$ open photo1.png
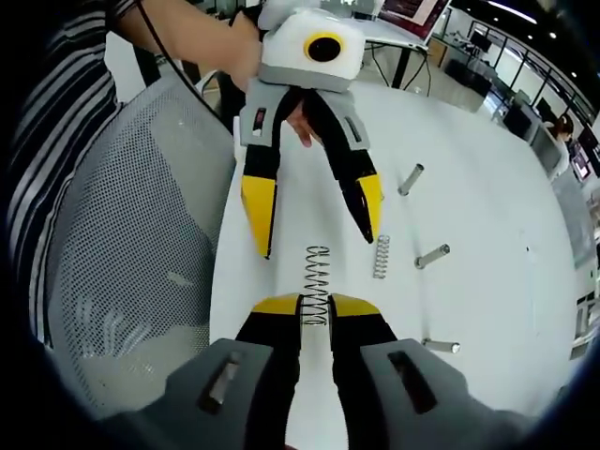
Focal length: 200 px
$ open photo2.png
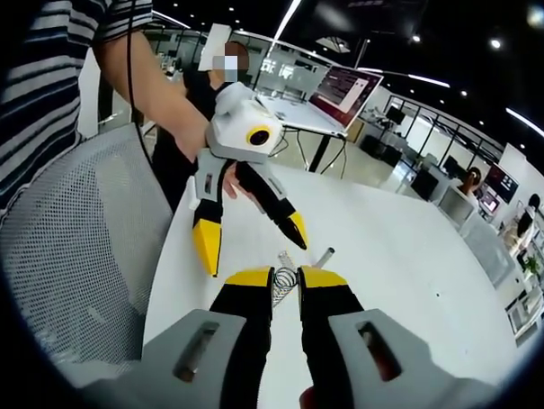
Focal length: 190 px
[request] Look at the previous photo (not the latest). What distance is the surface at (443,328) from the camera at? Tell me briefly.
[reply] About 17.2 cm from the camera.
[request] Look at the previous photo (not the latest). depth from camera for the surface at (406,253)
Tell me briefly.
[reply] Around 22.3 cm.
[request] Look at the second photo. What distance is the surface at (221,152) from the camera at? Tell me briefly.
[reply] Roughly 19.3 cm from the viewpoint.
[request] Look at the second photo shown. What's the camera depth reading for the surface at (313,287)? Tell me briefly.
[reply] Close to 9.1 cm.
